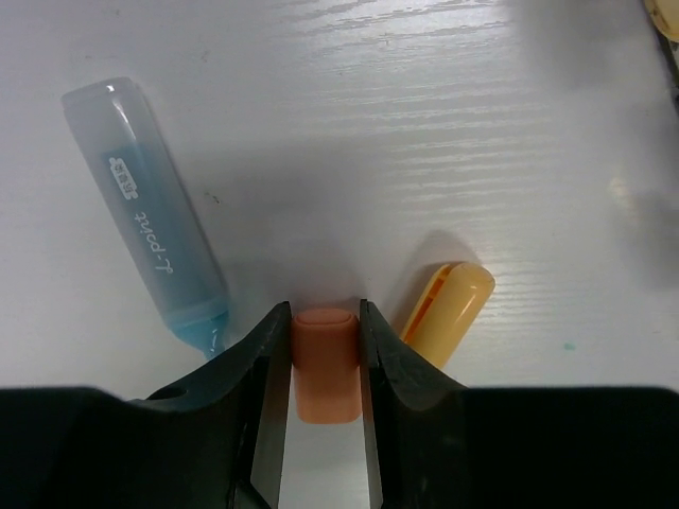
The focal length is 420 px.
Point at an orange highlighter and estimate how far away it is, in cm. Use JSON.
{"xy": [458, 291], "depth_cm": 13.3}
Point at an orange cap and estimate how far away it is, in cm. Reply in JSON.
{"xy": [326, 375], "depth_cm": 14.2}
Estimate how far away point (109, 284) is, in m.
0.15
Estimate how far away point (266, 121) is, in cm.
13.3
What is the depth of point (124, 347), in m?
0.16
